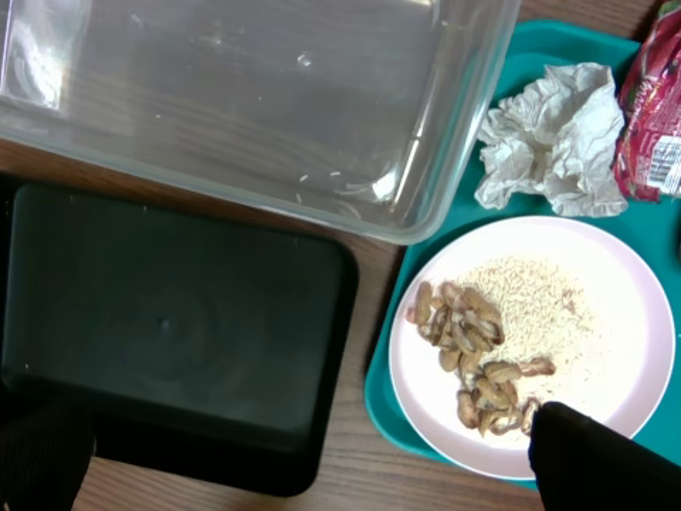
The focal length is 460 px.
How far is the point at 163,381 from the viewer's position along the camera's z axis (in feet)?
1.134

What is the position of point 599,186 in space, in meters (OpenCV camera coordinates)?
(0.145, -0.039, 0.266)

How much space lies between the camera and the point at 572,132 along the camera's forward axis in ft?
0.862

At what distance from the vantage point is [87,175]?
323 mm

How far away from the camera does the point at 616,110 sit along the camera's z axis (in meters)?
0.272

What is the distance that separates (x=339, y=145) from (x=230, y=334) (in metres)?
0.158

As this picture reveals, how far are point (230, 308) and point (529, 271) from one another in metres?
0.212

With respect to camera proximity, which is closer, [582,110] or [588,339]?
[582,110]

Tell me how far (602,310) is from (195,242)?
287mm

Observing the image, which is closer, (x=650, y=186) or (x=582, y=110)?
(x=582, y=110)

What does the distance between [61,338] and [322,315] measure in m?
0.203

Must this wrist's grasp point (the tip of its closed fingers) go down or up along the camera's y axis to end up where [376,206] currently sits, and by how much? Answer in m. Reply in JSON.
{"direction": "up", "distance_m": 0.068}

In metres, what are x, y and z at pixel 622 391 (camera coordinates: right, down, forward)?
(0.196, 0.095, 0.331)

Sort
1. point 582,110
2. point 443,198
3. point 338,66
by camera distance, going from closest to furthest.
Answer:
point 443,198 < point 582,110 < point 338,66

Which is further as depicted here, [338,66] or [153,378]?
[153,378]

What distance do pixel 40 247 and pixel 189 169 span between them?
13.1 cm

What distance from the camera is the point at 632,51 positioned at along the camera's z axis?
0.957 ft

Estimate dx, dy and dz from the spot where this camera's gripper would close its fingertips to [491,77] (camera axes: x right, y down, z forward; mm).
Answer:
(75, -115, 118)

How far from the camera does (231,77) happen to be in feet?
1.016

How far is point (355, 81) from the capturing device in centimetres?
31.0

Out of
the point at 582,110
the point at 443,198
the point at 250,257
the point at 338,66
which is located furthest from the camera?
the point at 250,257

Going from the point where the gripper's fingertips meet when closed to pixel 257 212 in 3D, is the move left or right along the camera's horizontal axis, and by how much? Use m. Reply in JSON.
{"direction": "left", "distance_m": 0.053}

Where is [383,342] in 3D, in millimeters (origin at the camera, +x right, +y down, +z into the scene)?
(30, 63, 334)

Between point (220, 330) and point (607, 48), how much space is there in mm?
318

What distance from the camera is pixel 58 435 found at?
8.0 cm

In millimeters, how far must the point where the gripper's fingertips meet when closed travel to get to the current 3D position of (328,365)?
252

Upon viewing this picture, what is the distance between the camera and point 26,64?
1.006ft
